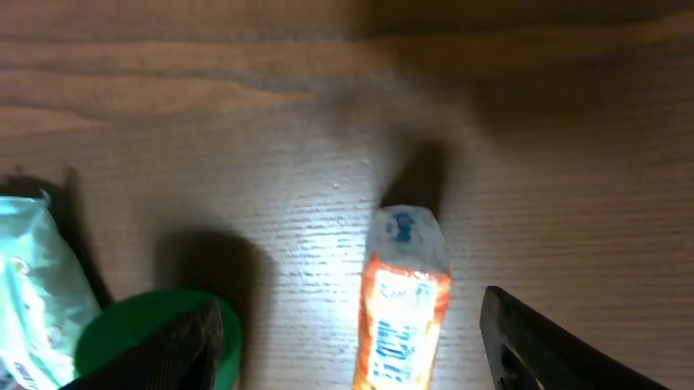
the green packet at (49, 307) L/R - Left
the small orange packet at (406, 276) left-right relation to gripper - Right
the green packet at (49, 307) distance from viewpoint - 170mm
